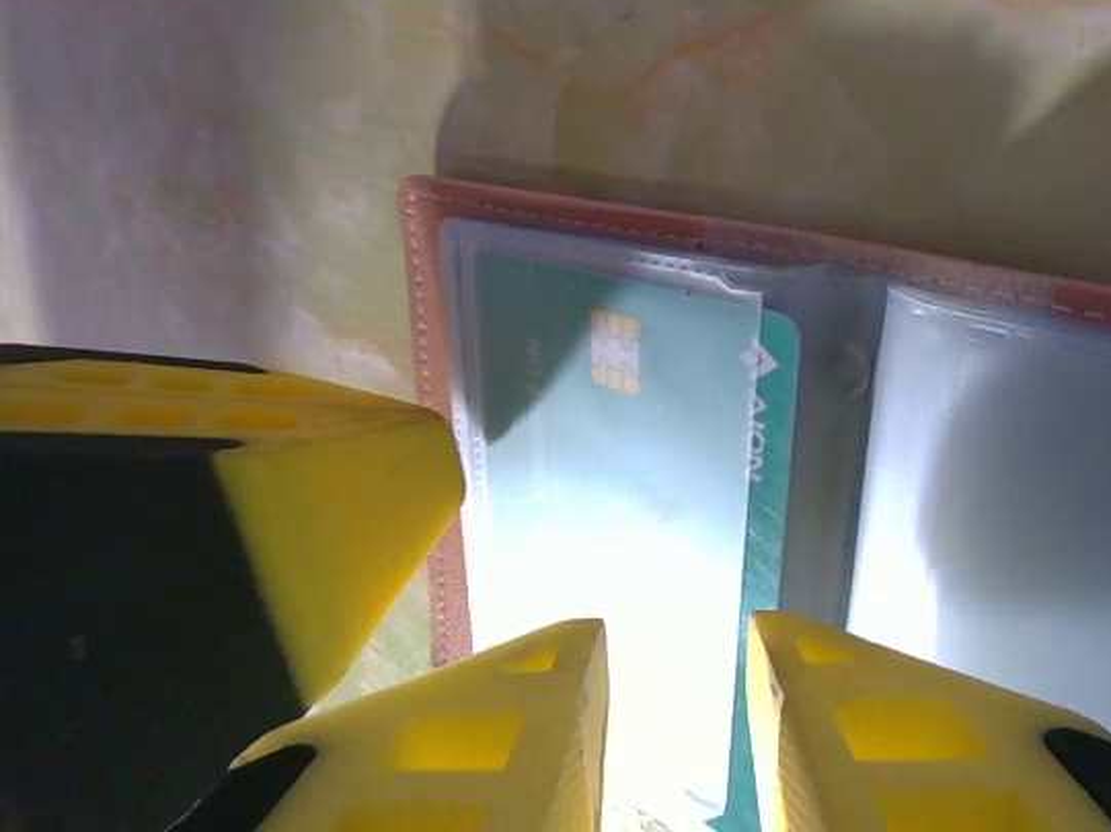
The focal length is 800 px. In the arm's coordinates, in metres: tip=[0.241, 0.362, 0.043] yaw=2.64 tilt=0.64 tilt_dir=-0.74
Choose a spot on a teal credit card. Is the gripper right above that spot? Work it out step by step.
Teal credit card: pixel (615, 442)
Where the gripper would land: (763, 573)
Offset right in the image: about -0.025 m
Offset up in the image: about 0.014 m
Image right, in the arm's axes = (cos(yaw), sin(yaw)) = (cos(2.64), sin(2.64)) = (-0.877, 0.481)
Image up, in the arm's axes = (-sin(yaw), cos(yaw)) = (-0.481, -0.877)
Move = offset right * image right + offset up * image up = -0.025 * (-0.877, 0.481) + 0.014 * (-0.481, -0.877) = (0.015, -0.024) m
Goal = tip + move = (0.241, 0.362) + (0.015, -0.024) = (0.256, 0.338) m
Length of the move = sqrt(0.015^2 + (-0.024)^2) = 0.028 m
Lined up (within 0.02 m)? 0.028 >= 0.02, so no
